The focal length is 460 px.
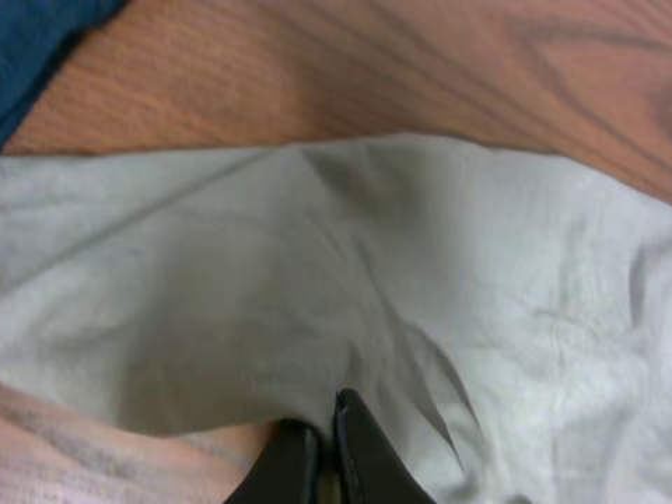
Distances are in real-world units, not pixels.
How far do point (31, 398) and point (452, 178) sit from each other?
18.8 cm

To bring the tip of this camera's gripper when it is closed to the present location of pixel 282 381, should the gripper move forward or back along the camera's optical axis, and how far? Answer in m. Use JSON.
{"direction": "forward", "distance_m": 0.073}

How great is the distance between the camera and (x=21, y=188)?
0.16 m

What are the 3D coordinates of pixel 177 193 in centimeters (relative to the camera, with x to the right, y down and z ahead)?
(-6.1, -2.2, 17.3)

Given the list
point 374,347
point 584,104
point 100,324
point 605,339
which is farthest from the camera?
point 584,104

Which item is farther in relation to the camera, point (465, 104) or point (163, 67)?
point (465, 104)

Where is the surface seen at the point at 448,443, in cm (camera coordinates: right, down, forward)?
(4.5, 7.7, 18.3)

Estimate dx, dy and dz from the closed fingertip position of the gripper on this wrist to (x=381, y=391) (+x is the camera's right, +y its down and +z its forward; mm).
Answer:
(20, 21, 83)

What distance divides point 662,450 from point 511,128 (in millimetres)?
170

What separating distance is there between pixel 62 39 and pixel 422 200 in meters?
0.15

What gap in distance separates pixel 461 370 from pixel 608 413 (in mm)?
78

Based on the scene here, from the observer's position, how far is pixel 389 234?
0.637 feet

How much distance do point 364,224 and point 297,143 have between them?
4.6 cm

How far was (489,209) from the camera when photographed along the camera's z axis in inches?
8.24

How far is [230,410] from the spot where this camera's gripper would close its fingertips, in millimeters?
79

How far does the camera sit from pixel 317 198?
0.614 ft

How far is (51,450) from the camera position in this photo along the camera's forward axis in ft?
0.52

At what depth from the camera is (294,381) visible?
0.17 metres

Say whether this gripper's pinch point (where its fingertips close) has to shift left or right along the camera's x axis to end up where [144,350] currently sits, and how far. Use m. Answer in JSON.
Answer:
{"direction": "left", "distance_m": 0.064}

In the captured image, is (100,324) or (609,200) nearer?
(100,324)

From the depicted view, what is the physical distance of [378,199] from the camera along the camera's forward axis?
19.5cm

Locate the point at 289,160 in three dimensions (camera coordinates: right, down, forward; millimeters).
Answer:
(-19, -38, 188)

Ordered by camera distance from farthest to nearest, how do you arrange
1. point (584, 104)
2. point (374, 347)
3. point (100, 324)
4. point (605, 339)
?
1. point (584, 104)
2. point (605, 339)
3. point (374, 347)
4. point (100, 324)

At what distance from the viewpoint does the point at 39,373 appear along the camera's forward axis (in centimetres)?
14.8

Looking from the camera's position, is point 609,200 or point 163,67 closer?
point 163,67

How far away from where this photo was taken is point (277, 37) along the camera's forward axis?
205 millimetres

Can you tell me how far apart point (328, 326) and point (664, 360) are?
172 mm
